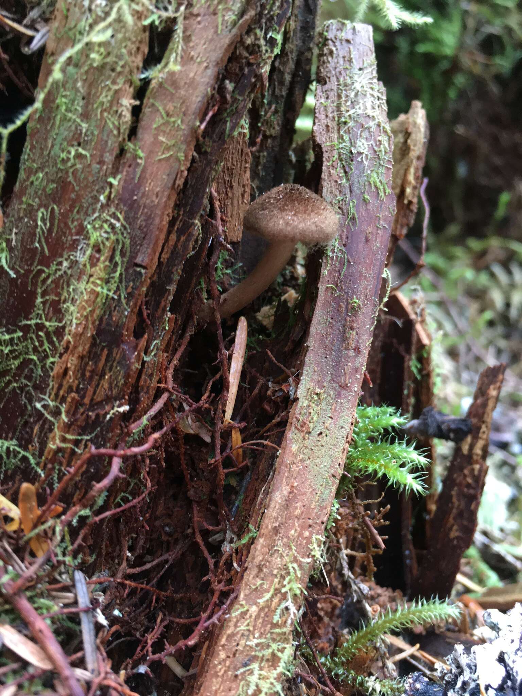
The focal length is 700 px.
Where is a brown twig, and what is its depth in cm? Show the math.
Pixel: (222, 360)
Edge pixels: (213, 191), (222, 522)
Size in the image = √((222 - 213)² + (522 - 191)²) = 331 px
Physical size ≈ 9.6 cm
Distance = focal length × physical size / size in the image = 700 × 9.6 / 331 = 20.3 cm
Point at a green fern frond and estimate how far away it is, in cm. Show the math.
Pixel: (395, 624)
Edge pixels: (331, 658), (455, 605)
Size in the image = √((455 - 331)² + (658 - 605)²) = 135 px
Physical size ≈ 4.0 cm
Distance = focal length × physical size / size in the image = 700 × 4.0 / 135 = 20.7 cm
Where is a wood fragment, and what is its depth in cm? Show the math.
Pixel: (460, 493)
Edge pixels: (431, 595), (496, 365)
Size in the image = √((496 - 431)² + (595 - 365)²) = 239 px
Physical size ≈ 8.7 cm
Distance = focal length × physical size / size in the image = 700 × 8.7 / 239 = 25.5 cm
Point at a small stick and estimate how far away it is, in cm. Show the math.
Pixel: (237, 367)
Edge pixels: (225, 424), (243, 316)
Size in the image = √((243 - 225)² + (424 - 316)²) = 109 px
Physical size ≈ 3.3 cm
Distance = focal length × physical size / size in the image = 700 × 3.3 / 109 = 21.2 cm
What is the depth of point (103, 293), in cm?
17.3
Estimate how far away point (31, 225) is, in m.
0.178
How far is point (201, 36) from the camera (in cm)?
16.9
